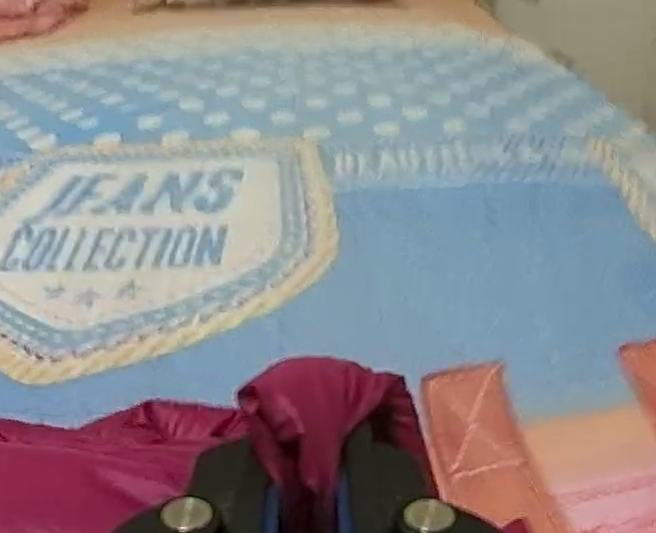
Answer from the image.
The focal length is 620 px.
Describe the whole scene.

A gripper at the bottom of the view is holding a bunched-up piece of shiny maroon fabric. Behind it is a mostly blue bedspread with white dots, peach and pink areas, and a badge design that reads "JEANS COLLECTION". A pale wall or piece of furniture is partly visible at the upper right.

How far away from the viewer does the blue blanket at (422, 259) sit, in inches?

16.4 in

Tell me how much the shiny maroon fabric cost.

The photo can't show its price.

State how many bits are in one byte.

Eight bits.

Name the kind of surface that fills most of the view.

It looks like a bed covered with a printed blanket or bedspread.

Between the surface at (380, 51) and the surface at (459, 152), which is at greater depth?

the surface at (380, 51)

